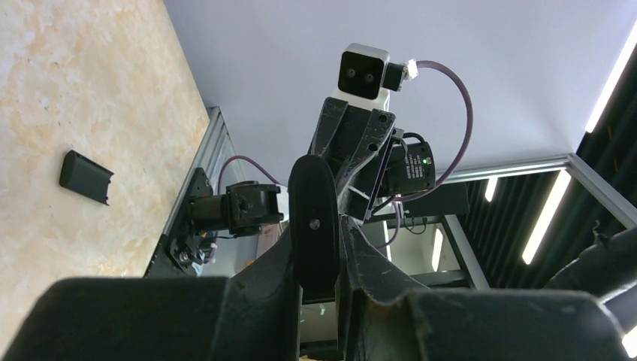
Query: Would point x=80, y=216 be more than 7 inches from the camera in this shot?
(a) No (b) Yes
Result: (b)
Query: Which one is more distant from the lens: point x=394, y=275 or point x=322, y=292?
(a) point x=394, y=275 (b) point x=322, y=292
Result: (b)
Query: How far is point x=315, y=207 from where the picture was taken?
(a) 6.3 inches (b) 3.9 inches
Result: (b)
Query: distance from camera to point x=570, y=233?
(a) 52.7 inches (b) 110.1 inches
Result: (b)
